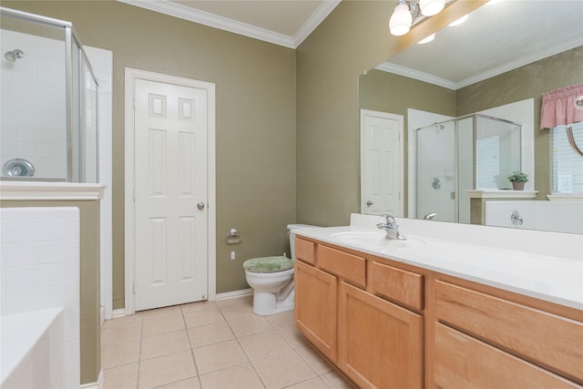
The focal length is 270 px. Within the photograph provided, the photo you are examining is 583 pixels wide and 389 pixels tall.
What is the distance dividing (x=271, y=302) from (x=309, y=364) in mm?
779

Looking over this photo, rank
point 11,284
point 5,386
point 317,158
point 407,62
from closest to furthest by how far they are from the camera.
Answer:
point 5,386 < point 11,284 < point 407,62 < point 317,158

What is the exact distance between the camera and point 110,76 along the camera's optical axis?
231 cm

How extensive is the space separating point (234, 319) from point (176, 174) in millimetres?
1419

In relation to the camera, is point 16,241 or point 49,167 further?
point 49,167

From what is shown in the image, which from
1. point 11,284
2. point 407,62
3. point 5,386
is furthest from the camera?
point 407,62

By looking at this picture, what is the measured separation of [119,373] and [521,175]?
237 cm

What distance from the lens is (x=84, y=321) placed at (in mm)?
1389

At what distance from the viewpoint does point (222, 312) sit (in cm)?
245

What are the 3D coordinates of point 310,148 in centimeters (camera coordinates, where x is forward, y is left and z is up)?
(282, -20, 49)

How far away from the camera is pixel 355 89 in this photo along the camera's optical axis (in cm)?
217

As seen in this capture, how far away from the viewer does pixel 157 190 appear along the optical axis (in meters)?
2.50

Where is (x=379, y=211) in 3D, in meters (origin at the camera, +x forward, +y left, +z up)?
(2.00, -0.65, -0.13)

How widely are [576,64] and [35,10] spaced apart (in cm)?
340

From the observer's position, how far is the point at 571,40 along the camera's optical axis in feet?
3.50

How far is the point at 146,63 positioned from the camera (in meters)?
2.45

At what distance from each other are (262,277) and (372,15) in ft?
7.30

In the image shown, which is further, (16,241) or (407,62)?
(407,62)

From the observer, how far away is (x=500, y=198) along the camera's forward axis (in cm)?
128

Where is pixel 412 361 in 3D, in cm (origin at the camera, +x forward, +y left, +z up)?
(104, -47, -64)

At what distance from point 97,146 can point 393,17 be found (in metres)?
2.42

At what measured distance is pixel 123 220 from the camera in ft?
7.77
